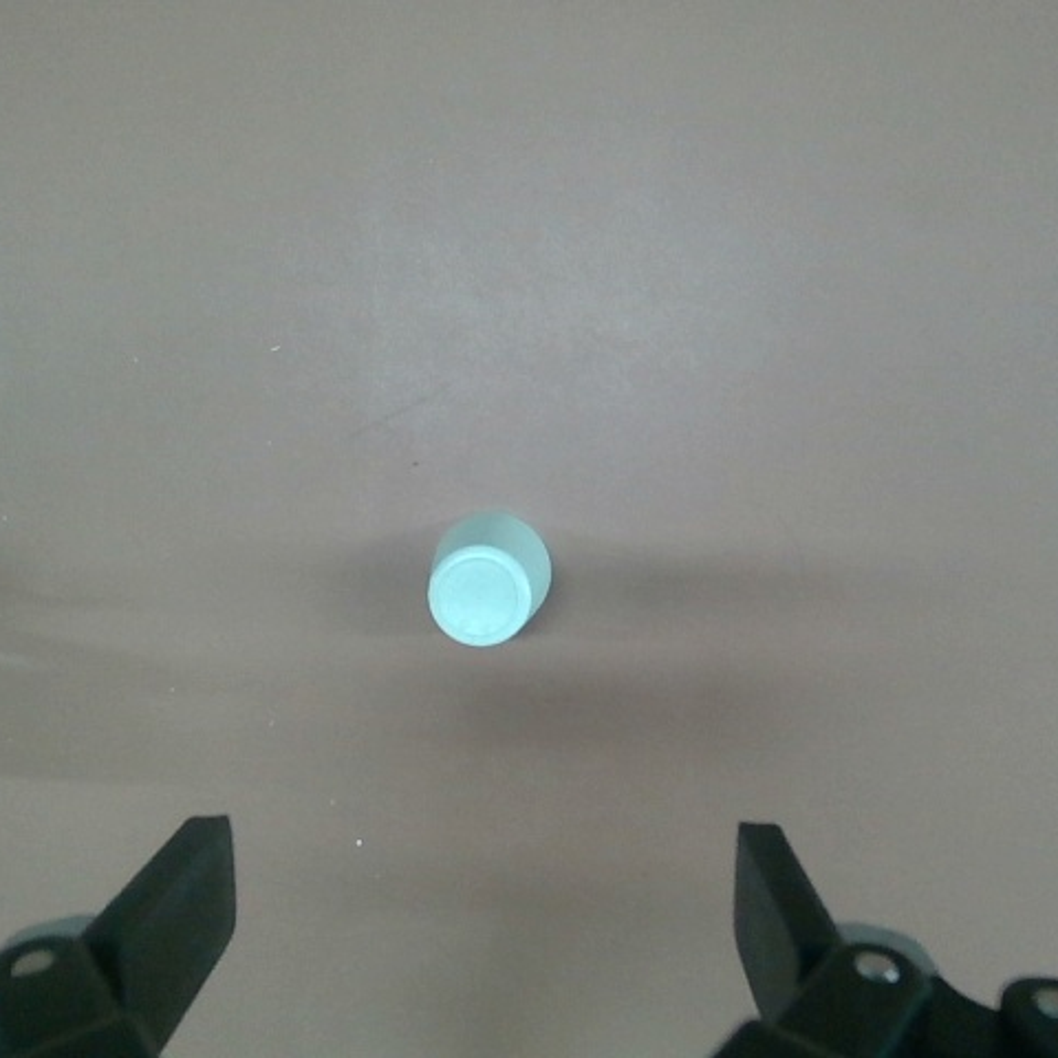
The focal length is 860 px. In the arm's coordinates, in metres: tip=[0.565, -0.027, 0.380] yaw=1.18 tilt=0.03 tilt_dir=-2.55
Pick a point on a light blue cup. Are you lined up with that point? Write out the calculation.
Light blue cup: pixel (488, 585)
Spot straight below the gripper: (540, 580)
Error right in the picture ≈ -0.027 m
Error up in the picture ≈ 0.003 m
Picture right, in the arm's axes = (cos(yaw), sin(yaw)) = (cos(1.18), sin(1.18)) = (0.381, 0.925)
Picture up, in the arm's axes = (-sin(yaw), cos(yaw)) = (-0.925, 0.381)
Move = error right * picture right + error up * picture up = -0.027 * (0.381, 0.925) + 0.003 * (-0.925, 0.381) = (-0.013, -0.024) m
Target = tip + move = (0.565, -0.027) + (-0.013, -0.024) = (0.552, -0.051) m
Distance to move = sqrt((-0.013)^2 + (-0.024)^2) = 0.027 m
Lined up (within 0.02 m)? 0.027 >= 0.02, so no
